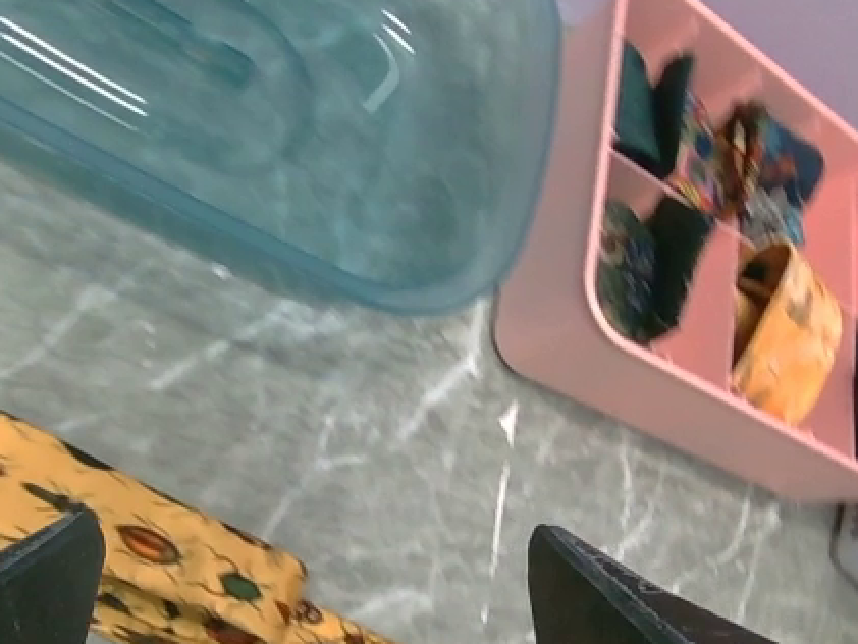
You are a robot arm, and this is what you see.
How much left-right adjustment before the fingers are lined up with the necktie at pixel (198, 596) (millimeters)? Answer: left by 49 millimeters
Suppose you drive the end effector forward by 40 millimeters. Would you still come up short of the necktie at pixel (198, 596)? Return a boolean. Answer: true
